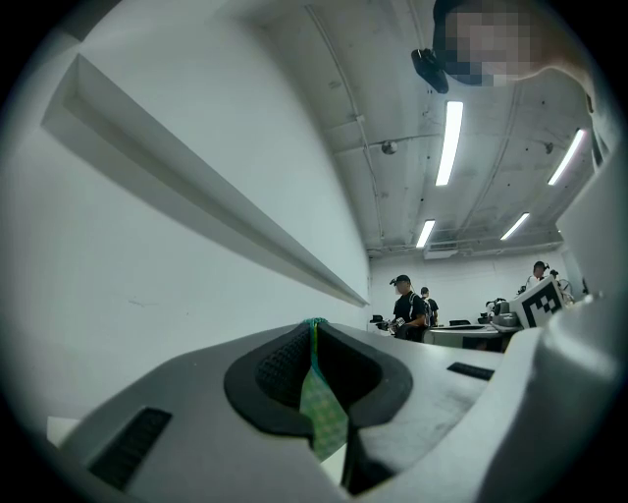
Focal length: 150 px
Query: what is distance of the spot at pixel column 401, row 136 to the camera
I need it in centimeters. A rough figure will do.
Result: 157 centimeters
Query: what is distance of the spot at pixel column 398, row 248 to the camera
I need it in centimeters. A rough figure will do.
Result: 416 centimeters
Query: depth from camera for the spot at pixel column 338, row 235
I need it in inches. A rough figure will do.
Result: 61 inches
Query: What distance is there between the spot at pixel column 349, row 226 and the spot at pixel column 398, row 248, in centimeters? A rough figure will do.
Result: 281 centimeters
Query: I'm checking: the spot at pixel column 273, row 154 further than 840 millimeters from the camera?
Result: No
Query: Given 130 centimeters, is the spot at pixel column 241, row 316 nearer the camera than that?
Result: Yes
